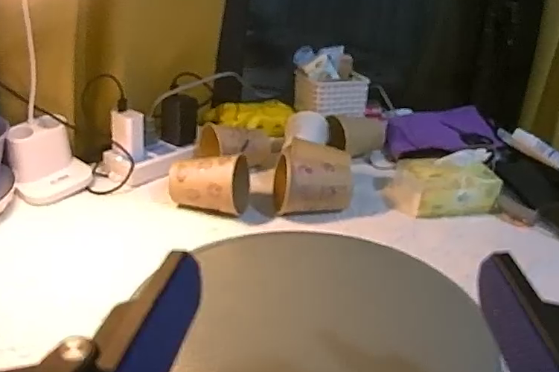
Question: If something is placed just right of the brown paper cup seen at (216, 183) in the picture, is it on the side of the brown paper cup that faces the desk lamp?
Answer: No.

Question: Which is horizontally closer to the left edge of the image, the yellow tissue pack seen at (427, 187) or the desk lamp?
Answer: The desk lamp.

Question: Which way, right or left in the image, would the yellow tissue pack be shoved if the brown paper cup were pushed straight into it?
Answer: Right.

